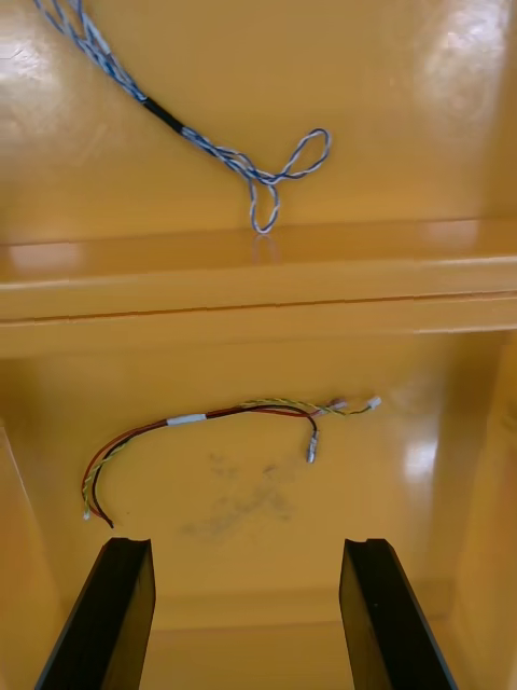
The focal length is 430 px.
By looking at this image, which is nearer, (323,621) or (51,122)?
(51,122)

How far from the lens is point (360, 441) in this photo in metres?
0.266

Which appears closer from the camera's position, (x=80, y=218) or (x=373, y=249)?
(x=373, y=249)

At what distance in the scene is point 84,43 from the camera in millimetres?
179

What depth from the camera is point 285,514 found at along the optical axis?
28.8cm

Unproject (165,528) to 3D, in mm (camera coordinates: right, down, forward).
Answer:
(-58, 126, 291)

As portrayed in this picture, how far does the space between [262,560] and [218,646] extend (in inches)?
3.56

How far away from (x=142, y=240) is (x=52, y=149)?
2.27 inches

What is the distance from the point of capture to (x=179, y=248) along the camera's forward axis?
0.633ft

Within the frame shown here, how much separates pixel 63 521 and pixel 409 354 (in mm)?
250

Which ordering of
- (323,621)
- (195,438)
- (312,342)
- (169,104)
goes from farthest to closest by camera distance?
(323,621), (195,438), (312,342), (169,104)

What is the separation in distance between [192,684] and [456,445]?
258mm

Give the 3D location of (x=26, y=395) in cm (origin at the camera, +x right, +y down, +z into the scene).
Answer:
(-13.1, 3.0, 24.7)

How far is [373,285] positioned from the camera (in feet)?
0.531

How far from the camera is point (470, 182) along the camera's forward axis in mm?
208

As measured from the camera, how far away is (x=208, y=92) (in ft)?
0.620

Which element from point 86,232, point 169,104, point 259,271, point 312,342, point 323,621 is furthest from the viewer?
point 323,621

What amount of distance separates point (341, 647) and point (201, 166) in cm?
35.6

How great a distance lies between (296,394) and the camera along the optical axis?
25.1cm

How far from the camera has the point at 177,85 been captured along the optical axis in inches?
7.39

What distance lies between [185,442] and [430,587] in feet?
0.737

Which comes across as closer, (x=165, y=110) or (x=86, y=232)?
(x=165, y=110)

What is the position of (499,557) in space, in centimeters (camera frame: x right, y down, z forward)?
(15.8, 13.4, 26.5)
